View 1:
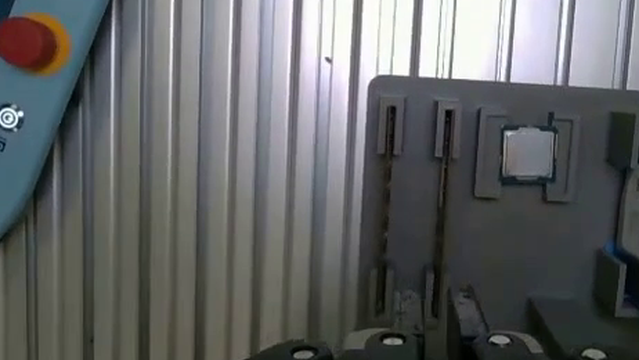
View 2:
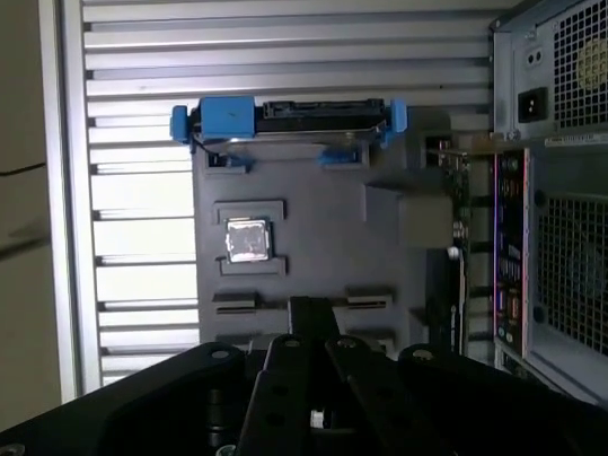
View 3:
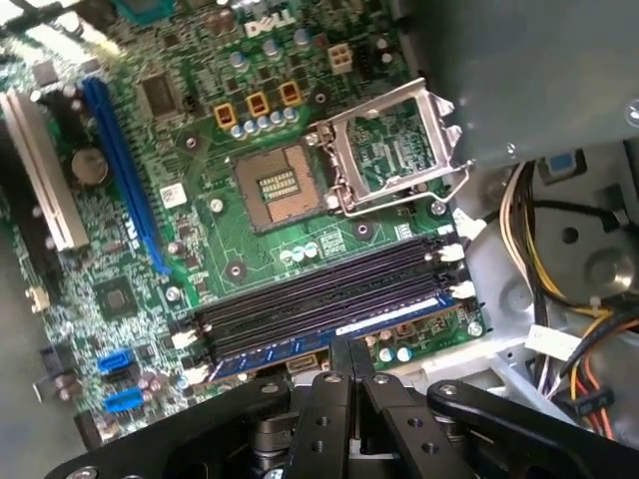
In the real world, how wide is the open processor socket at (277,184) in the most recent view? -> about 1.6 in
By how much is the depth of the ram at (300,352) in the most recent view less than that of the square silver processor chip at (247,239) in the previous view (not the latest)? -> 6.5 in
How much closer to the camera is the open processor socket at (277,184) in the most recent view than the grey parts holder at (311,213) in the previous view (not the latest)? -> 6.0 in
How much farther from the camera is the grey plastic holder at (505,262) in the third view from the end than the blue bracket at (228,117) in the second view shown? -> 5.9 in
